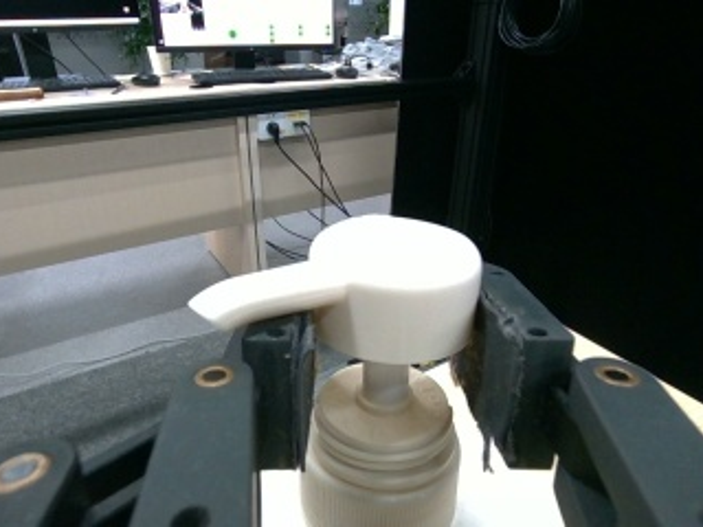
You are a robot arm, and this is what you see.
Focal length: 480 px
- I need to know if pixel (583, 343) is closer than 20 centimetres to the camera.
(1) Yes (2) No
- 2
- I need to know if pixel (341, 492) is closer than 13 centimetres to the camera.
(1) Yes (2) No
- 1
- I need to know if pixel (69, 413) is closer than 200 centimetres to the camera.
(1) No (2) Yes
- 2
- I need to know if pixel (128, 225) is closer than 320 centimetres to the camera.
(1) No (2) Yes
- 2
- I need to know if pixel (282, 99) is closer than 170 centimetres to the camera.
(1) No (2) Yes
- 2
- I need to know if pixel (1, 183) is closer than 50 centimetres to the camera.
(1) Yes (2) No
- 2
